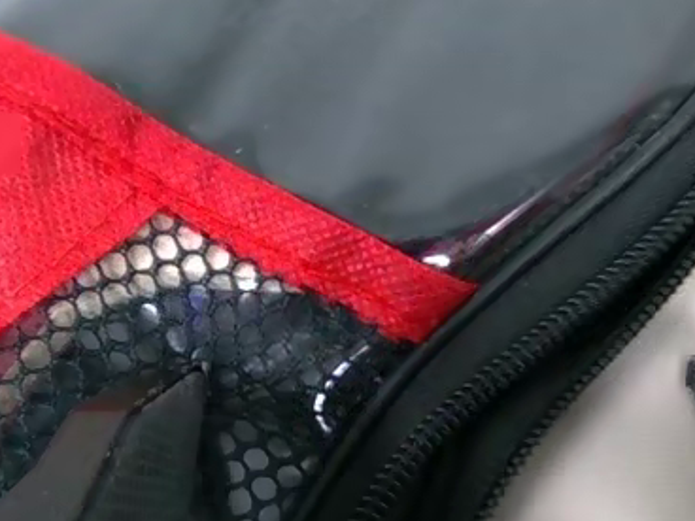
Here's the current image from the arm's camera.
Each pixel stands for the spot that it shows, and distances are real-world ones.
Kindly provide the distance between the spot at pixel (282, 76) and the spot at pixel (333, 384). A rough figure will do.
5 cm.
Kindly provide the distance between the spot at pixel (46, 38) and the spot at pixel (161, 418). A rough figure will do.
7 cm.
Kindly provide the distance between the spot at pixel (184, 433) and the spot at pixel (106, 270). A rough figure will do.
3 cm.
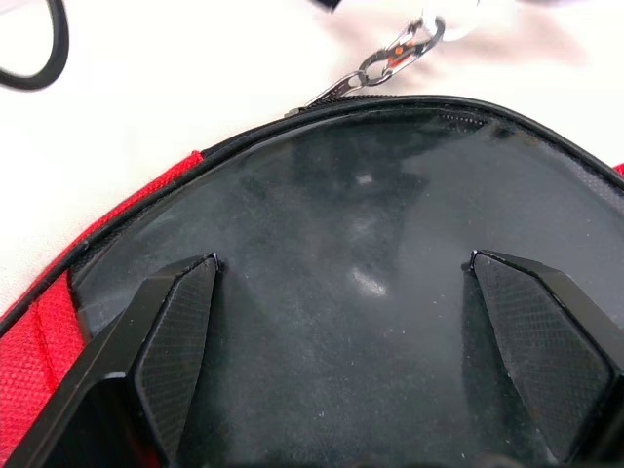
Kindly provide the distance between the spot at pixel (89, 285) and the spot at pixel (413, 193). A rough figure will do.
9 cm.
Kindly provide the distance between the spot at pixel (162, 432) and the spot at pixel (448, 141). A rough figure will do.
11 cm.
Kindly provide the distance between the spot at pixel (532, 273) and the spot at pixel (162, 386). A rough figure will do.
7 cm.
